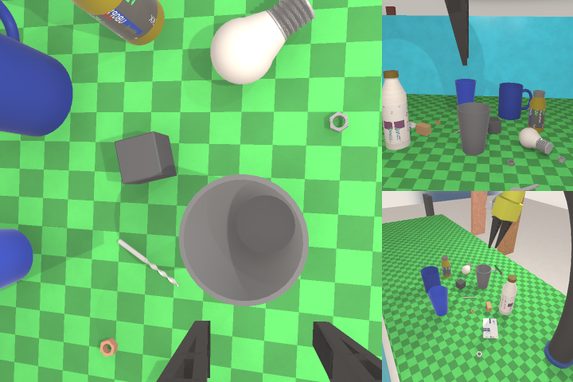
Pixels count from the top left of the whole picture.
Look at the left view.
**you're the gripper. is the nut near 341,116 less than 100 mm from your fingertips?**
Nope

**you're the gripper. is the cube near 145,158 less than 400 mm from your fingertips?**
Yep

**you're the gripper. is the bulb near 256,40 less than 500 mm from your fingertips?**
Yep

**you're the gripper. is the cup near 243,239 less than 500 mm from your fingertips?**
Yep

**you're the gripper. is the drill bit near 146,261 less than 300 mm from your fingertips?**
Yep

